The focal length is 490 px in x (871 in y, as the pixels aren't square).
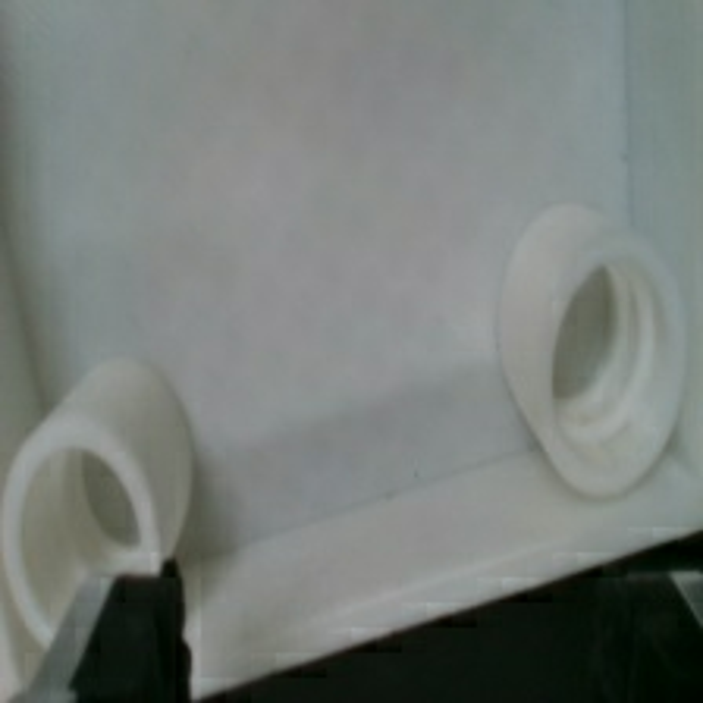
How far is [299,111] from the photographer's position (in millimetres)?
122

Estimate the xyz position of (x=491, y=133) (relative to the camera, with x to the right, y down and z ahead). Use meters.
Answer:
(0.034, -0.030, 0.125)

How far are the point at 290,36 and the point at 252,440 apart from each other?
2.33 inches

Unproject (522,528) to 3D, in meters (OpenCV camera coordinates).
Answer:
(0.039, 0.024, 0.118)

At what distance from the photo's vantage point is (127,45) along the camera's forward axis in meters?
0.12

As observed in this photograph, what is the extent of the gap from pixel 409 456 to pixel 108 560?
0.08 meters

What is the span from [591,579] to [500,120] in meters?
0.08

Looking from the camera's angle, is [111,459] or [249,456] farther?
[249,456]

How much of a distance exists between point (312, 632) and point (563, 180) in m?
0.09

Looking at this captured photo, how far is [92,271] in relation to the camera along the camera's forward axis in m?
0.12

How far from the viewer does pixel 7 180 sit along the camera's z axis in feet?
0.40

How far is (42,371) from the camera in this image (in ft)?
0.42

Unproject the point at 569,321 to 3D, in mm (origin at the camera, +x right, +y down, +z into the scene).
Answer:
(56, -4, 131)

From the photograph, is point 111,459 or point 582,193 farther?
point 582,193

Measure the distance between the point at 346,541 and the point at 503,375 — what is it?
0.05m

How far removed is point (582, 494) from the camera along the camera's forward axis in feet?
0.39

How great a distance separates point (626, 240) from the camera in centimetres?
10.6

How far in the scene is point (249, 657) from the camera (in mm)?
112

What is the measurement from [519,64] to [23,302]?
0.422 ft

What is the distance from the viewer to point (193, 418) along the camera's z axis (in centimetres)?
13.2
